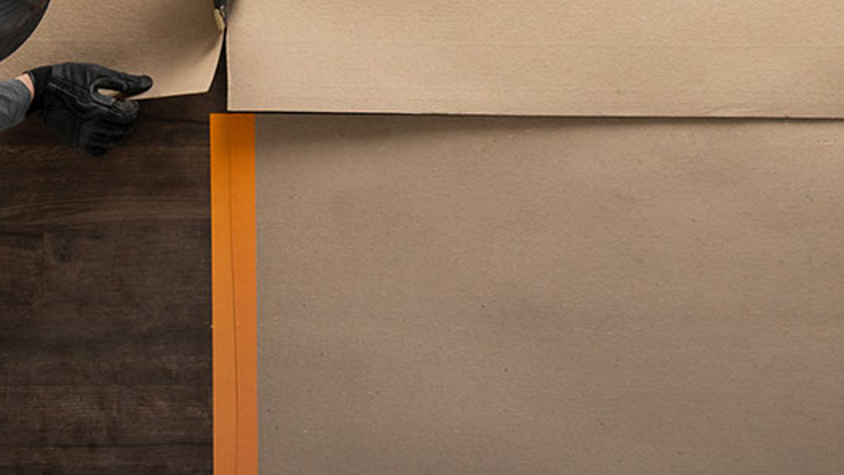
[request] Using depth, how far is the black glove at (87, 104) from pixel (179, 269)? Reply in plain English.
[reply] ~0.27 meters
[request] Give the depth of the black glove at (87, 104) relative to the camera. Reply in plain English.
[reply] Somewhere near 1.38 meters.
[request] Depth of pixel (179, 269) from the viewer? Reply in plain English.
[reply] That's 1.45 meters.
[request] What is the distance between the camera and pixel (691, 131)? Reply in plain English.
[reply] 1.43 meters.
